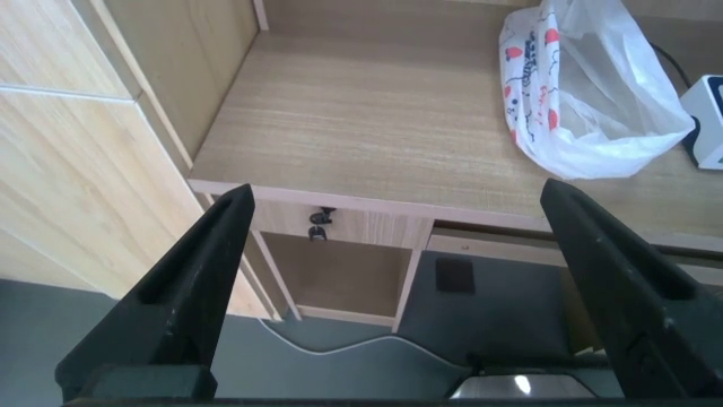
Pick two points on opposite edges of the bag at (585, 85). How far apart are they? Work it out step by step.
Physical size ≈ 20.3 cm
Edge pixels: (511, 128), (652, 48)
Apparent size = √((652 − 511)² + (128 − 48)²) = 162 px
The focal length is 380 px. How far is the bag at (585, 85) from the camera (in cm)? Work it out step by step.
Distance from the camera = focal length × physical size ÷ apparent size = 380 × 20.3 ÷ 162 = 47.6 cm
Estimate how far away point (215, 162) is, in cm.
47.2
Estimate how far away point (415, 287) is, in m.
1.140
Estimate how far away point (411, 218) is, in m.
0.497
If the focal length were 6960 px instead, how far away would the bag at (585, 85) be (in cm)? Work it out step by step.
Distance from the camera = focal length × physical size ÷ apparent size = 6960 × 20.3 ÷ 162 = 872.1 cm
